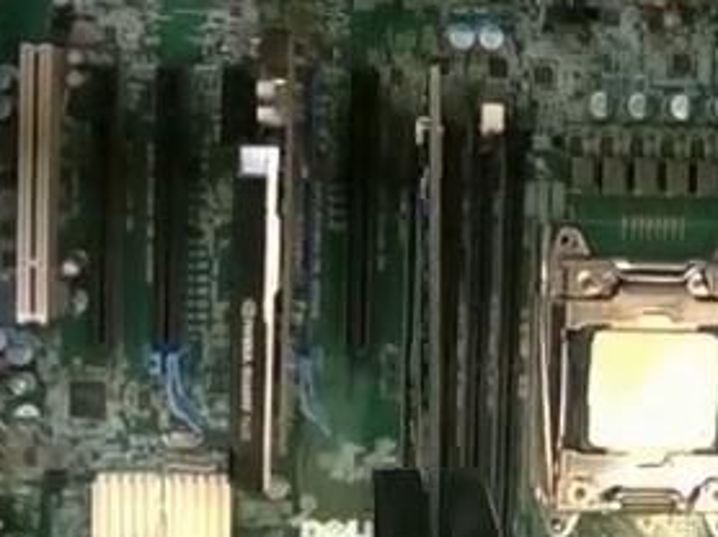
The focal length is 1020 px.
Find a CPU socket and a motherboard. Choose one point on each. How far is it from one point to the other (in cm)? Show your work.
CPU socket: pixel (649, 347), depth ~ 32.8 cm
Motherboard: pixel (528, 205), depth ~ 33.0 cm
Gap in the image plane ~ 6.0 cm
Depth gap = 33.0 - 32.8 = 0.2 cm
Straight-line distance = sqrt(gap in the image plane**2 + depth gap**2) = sqrt(6.0**2 + 0.2**2) = 6.0 cm
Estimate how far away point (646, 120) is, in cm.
33.2
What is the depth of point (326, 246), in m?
0.330
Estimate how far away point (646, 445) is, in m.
0.328
